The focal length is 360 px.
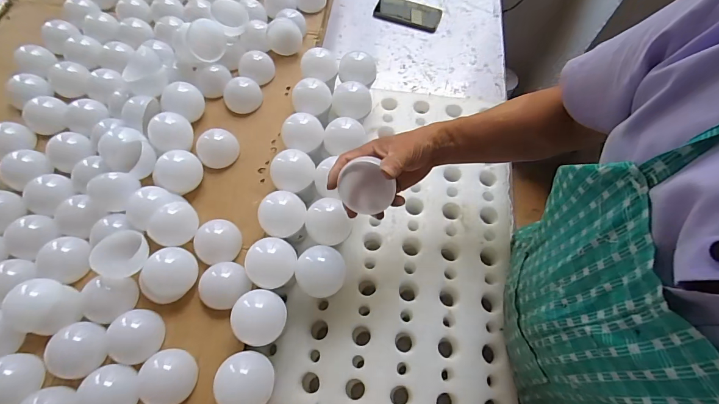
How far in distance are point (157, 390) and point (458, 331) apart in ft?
1.303

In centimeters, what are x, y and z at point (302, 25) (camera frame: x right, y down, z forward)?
(-11.3, -35.3, 70.9)

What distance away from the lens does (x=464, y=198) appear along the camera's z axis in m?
0.600

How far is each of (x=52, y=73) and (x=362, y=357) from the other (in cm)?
72.2

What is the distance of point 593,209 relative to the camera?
0.298 meters

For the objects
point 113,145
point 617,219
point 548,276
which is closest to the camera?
point 617,219

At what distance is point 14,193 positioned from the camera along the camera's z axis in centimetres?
54.6

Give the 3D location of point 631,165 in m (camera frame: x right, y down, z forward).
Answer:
(0.196, -0.026, 0.257)

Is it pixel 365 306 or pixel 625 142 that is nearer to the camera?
pixel 625 142

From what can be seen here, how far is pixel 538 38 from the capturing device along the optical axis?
53.95 inches

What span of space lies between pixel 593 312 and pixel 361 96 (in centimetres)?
43.3

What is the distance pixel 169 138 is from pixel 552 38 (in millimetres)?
1439

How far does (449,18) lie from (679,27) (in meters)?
0.759

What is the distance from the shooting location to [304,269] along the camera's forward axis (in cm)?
46.4

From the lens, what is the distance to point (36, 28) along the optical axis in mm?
706

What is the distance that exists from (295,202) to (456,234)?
0.260 m

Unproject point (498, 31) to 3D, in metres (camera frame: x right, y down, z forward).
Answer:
(0.353, -0.432, 0.903)

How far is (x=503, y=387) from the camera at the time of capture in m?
0.484

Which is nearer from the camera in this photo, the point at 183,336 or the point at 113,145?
the point at 183,336

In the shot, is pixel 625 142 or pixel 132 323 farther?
pixel 132 323

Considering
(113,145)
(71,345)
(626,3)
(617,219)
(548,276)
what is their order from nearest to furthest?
(617,219), (548,276), (71,345), (113,145), (626,3)

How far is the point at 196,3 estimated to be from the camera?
716 millimetres

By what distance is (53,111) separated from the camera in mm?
595
